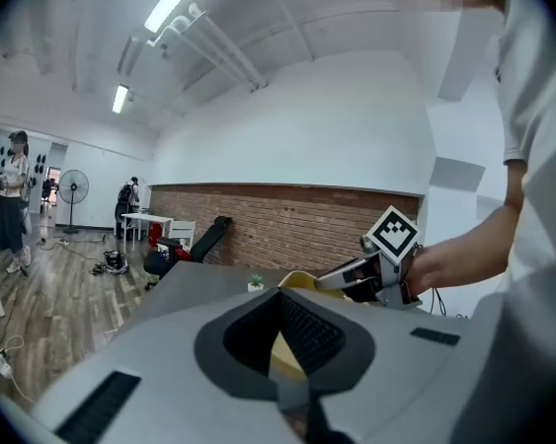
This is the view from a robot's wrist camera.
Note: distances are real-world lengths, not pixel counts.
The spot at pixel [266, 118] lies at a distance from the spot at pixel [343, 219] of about 4 ft.
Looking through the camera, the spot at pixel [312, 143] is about 4 ft away.
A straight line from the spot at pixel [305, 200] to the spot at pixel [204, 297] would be 4 ft long.
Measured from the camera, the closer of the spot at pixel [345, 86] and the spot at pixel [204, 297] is the spot at pixel [204, 297].
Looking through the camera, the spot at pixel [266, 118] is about 5 ft away.
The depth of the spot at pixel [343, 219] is 4 ft.
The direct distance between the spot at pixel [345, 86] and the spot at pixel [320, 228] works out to 5 ft.
